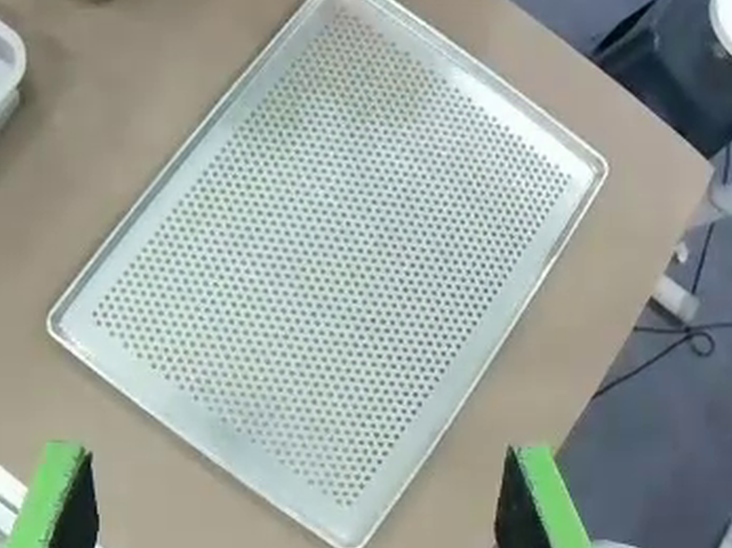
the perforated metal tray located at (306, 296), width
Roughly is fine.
31 cm
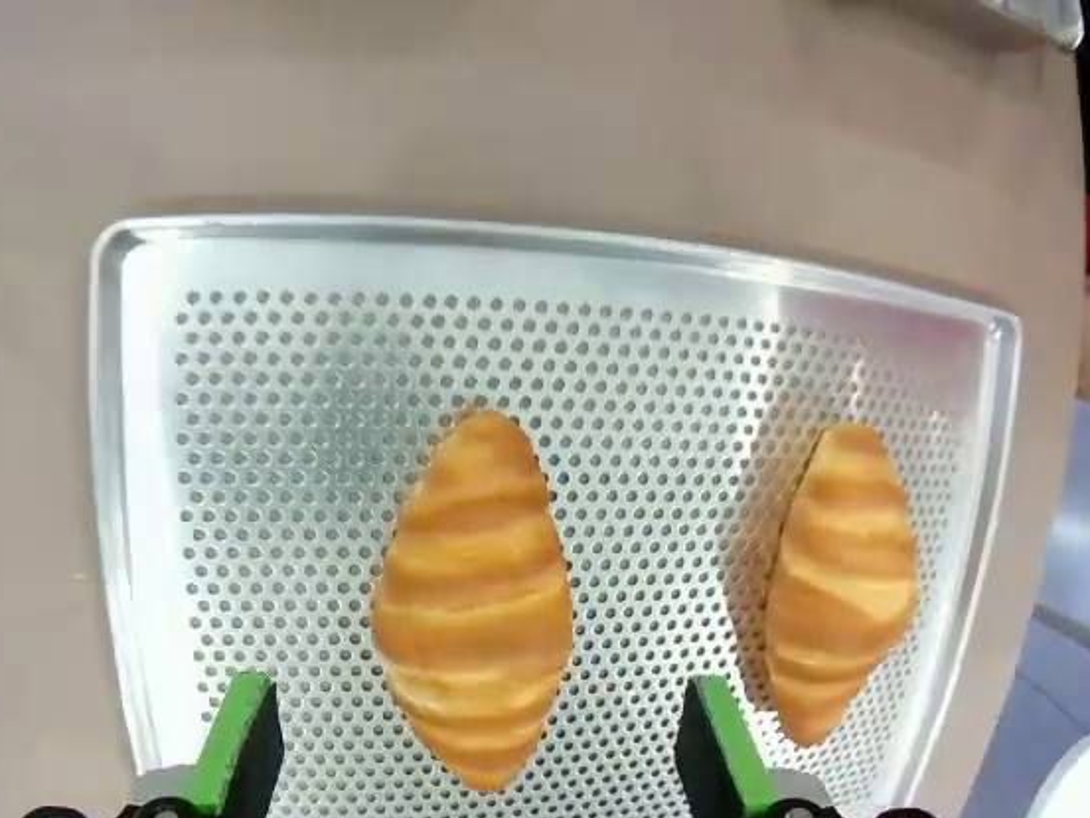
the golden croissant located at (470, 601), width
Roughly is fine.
7 cm
